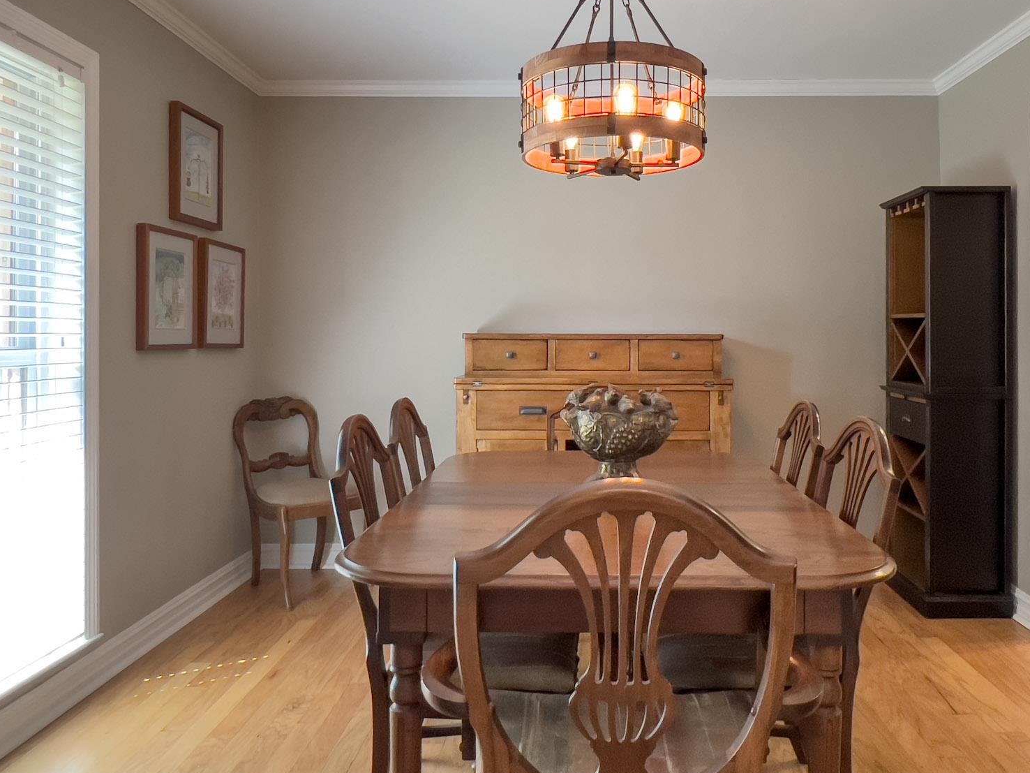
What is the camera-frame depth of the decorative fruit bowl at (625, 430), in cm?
200.6
